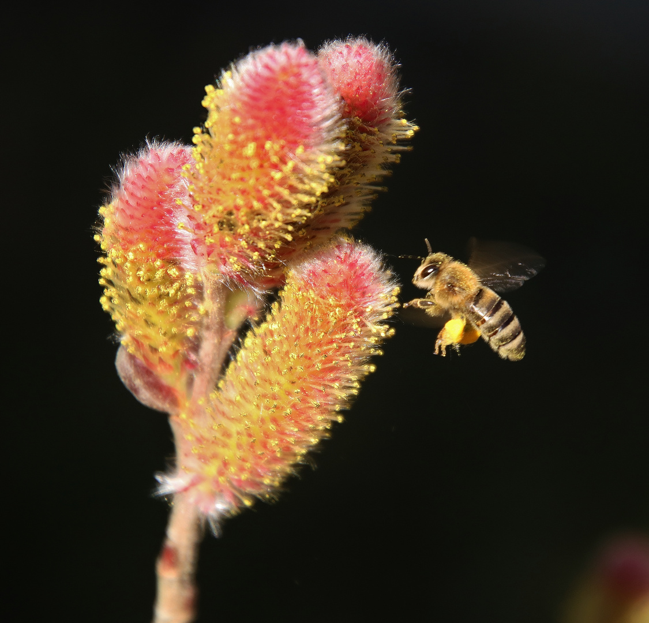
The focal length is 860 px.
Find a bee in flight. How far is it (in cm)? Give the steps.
Position in the image: (477, 295)
Endpoints: (404, 308), (544, 264)
Apparent size = √((544 - 404)² + (308 - 264)²) = 147 px
Physical size ≈ 1.4 cm
Distance = focal length × physical size / apparent size = 860 × 1.4 / 147 = 8.2 cm
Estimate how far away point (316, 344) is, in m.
0.060
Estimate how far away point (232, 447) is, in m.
0.063
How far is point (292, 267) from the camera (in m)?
0.060
